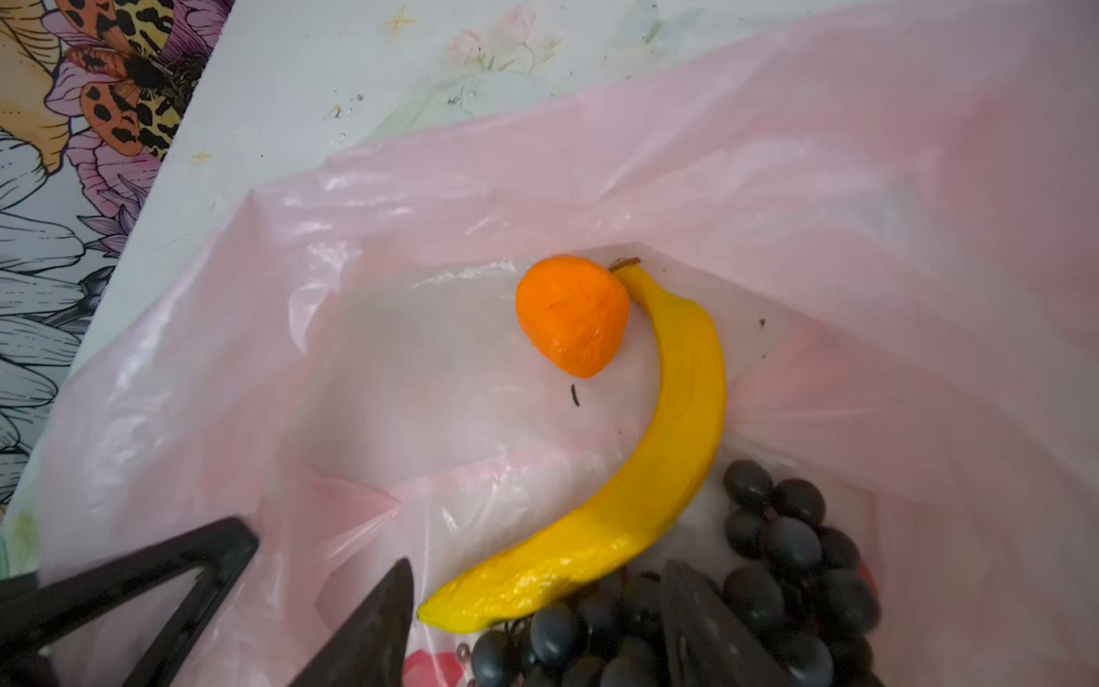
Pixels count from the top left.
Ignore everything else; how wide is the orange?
Close to 49 millimeters.
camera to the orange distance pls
Approximately 154 millimeters.
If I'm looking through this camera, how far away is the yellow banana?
Maybe 154 millimeters.
